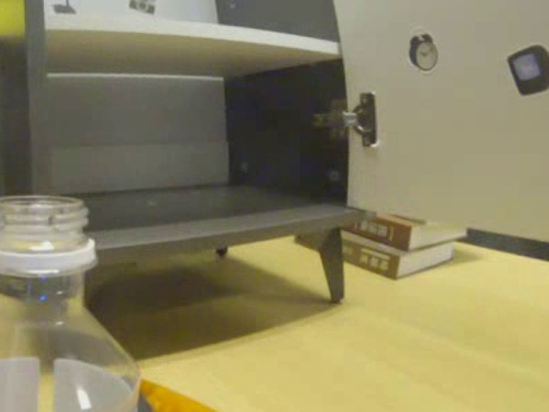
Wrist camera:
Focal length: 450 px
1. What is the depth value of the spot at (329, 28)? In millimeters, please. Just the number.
514
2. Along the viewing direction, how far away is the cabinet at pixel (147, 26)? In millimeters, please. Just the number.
336
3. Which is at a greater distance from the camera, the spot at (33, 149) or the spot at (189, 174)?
spot at (189, 174)
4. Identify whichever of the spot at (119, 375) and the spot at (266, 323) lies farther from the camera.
spot at (266, 323)
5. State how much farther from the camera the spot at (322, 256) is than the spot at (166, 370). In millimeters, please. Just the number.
148
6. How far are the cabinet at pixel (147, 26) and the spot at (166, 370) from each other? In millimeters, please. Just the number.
354
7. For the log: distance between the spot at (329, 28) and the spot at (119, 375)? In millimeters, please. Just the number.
515
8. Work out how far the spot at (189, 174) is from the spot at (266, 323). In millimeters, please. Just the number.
306
